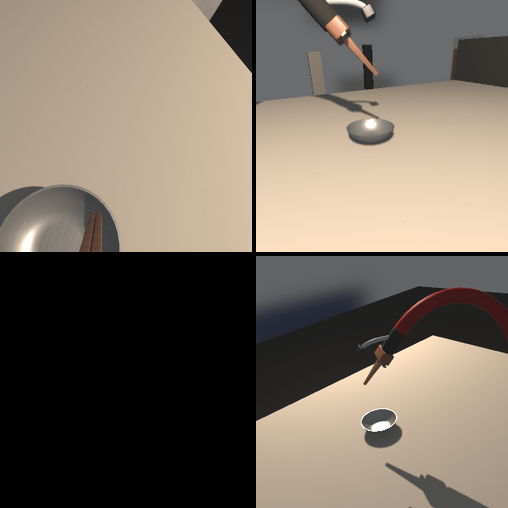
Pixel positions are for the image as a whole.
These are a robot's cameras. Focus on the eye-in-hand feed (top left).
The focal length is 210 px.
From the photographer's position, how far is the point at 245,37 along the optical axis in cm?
205.5

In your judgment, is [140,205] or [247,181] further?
[247,181]

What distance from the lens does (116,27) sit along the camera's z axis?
0.457m

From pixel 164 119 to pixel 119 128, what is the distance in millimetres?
82

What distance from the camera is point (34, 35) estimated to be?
15.64 inches

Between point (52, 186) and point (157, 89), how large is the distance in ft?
0.839

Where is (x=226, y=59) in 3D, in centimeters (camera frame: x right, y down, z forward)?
(22.1, -14.6, 48.2)

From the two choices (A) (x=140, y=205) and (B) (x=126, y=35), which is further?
(B) (x=126, y=35)

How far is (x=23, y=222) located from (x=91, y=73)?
26.2 cm

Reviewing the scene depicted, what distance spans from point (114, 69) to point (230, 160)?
0.842 feet

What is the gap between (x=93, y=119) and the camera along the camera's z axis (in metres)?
0.341

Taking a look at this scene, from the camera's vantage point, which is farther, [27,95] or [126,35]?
[126,35]

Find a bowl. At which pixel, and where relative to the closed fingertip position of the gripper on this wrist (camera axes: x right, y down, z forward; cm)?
(56, 222), offset (-7.3, 7.3, 15.0)

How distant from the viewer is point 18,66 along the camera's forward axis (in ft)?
1.173

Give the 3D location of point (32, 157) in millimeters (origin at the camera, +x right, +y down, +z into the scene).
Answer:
(-134, 45, 291)

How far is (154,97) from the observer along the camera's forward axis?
1.276 ft

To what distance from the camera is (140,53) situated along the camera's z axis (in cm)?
43.5

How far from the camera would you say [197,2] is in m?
1.190
